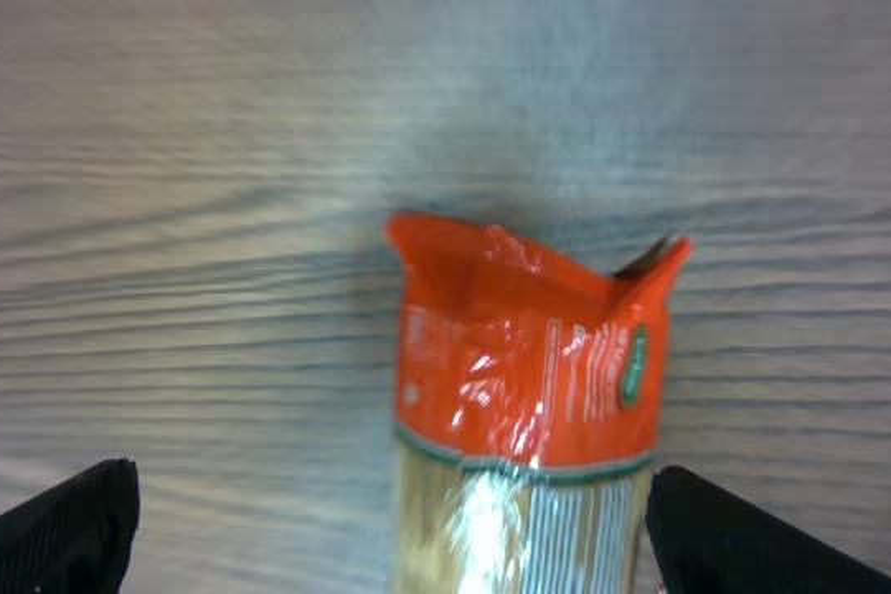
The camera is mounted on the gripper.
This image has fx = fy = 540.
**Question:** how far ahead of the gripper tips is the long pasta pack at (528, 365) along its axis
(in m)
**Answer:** About 0.051 m, forward only.

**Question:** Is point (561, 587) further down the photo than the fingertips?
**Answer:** Yes.

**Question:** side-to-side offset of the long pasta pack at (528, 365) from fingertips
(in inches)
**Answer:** Around 1.4 in right.

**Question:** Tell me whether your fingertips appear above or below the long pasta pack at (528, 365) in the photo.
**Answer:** In the photo, the fingertips are below the long pasta pack at (528, 365).

